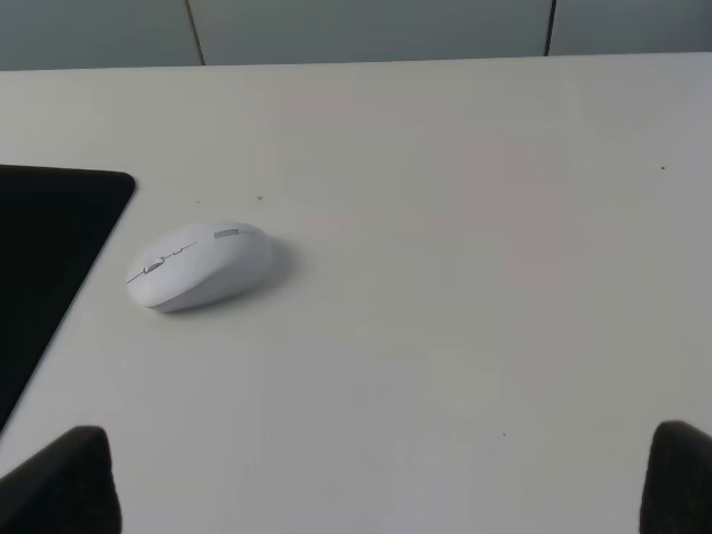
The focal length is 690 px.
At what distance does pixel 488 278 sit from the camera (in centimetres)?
48.6

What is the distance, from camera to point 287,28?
806mm

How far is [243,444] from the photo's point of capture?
1.320 feet

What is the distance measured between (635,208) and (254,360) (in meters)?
0.312

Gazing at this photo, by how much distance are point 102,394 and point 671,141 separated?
0.492m

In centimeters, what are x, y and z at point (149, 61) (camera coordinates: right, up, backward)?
(-25.3, 25.2, -85.1)

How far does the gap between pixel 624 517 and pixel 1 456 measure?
351 mm

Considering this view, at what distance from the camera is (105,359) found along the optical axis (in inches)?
17.67

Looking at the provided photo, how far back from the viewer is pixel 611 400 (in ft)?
1.359

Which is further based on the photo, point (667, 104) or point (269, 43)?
point (269, 43)

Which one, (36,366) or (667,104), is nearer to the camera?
(36,366)

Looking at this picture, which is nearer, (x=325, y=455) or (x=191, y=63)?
(x=325, y=455)

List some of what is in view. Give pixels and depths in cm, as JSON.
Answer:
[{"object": "small white oval computer mouse", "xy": [200, 267], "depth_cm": 46.6}, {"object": "pale off-white table", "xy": [468, 336], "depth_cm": 45.1}]

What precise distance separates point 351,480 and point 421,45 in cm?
57.5

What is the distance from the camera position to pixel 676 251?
498 mm

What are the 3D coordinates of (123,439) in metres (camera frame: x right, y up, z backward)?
(-0.137, -0.102, -0.408)

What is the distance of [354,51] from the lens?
823 mm

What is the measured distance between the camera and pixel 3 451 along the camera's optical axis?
16.03 inches
